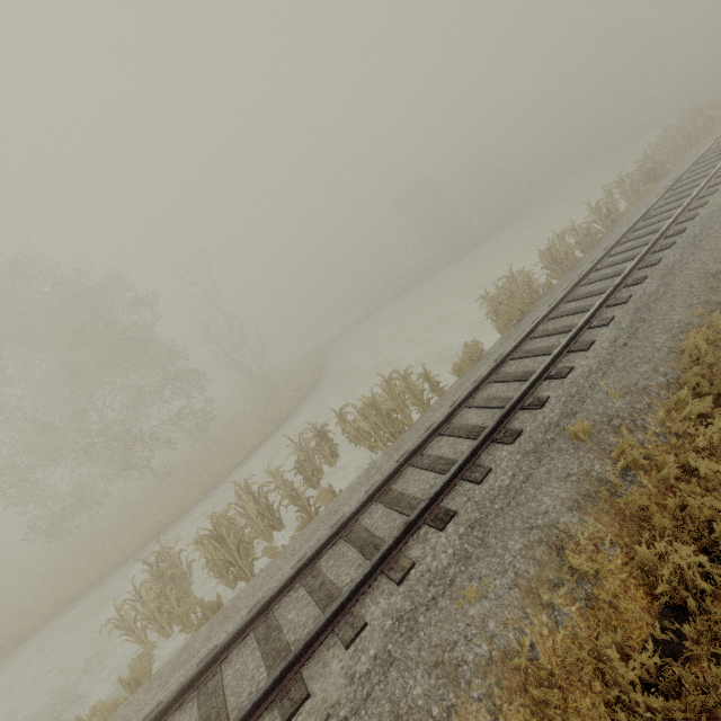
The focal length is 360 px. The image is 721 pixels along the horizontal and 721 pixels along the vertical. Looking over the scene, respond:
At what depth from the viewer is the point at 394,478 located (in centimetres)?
741

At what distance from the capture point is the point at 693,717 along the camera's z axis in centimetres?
273

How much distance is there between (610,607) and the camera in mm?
3885

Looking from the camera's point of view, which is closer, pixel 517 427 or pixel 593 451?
pixel 593 451

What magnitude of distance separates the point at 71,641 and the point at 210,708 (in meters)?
11.4

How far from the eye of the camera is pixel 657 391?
5.77 metres

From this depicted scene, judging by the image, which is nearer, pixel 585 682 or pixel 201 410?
pixel 585 682

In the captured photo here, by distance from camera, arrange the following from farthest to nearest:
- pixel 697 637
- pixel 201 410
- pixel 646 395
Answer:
pixel 201 410
pixel 646 395
pixel 697 637

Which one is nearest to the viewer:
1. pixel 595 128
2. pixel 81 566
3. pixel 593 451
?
pixel 593 451

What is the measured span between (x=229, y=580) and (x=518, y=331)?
1034cm

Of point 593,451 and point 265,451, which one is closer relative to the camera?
point 593,451

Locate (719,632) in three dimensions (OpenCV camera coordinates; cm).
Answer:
(298, 226, 299)

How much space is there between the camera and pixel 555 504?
4.91 m

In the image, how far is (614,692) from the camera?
325 cm

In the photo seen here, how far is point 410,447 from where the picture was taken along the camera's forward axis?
8.33 metres

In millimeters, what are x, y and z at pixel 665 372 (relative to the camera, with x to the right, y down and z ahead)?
(5078, 197, 6008)

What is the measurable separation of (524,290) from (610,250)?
3178mm
